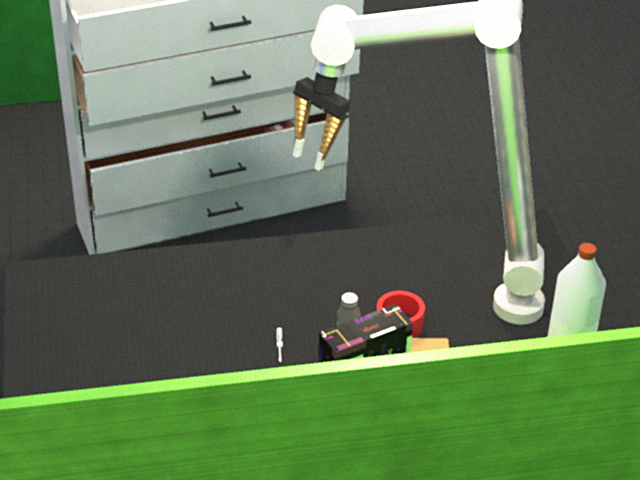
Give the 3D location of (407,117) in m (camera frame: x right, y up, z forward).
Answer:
(0.291, 0.407, 4.449)

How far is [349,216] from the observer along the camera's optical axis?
4028mm

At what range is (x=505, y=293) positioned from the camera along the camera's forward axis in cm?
271.9

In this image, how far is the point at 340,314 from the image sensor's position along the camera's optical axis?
2575mm

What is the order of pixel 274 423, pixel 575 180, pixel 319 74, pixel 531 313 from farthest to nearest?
pixel 575 180, pixel 531 313, pixel 319 74, pixel 274 423

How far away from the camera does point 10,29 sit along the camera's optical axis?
14.085 feet

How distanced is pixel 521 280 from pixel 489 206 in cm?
145.4

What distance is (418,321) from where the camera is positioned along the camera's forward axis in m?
2.650

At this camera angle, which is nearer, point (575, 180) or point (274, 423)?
point (274, 423)

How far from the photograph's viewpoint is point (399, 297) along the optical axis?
2.704 metres

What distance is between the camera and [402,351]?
2.444 meters

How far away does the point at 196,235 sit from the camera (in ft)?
12.942

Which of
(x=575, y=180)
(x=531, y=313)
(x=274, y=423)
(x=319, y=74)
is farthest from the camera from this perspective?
(x=575, y=180)

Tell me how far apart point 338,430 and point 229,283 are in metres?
0.894

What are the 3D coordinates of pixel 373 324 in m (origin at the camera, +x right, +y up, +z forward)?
(0.096, -0.152, 2.405)

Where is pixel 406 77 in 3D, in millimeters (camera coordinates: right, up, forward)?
(300, 564, 4643)

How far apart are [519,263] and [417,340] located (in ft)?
0.823

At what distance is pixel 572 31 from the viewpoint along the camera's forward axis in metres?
4.907

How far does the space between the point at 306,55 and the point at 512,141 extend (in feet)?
4.042

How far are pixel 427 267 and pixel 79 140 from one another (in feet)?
3.961

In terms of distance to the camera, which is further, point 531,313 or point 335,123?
point 531,313

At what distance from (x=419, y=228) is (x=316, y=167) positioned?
44.6cm

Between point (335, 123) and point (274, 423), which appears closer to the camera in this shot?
point (274, 423)
